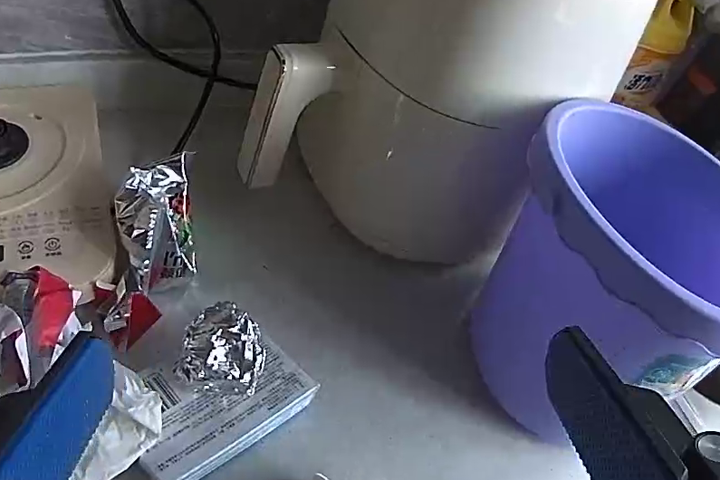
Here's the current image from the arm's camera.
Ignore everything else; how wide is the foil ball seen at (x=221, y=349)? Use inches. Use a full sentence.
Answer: Side to side, the width of the foil ball seen at (x=221, y=349) is about 1.7in.
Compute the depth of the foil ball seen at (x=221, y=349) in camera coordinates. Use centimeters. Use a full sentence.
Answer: The distance from the camera to the foil ball seen at (x=221, y=349) is 25.9cm.
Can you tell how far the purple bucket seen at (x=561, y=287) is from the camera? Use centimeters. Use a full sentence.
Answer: The purple bucket seen at (x=561, y=287) lies at roughly 26.8cm from the camera.
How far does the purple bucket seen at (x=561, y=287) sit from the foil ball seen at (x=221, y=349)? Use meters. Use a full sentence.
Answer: Between the foil ball seen at (x=221, y=349) and the purple bucket seen at (x=561, y=287), the distance is 0.175m.
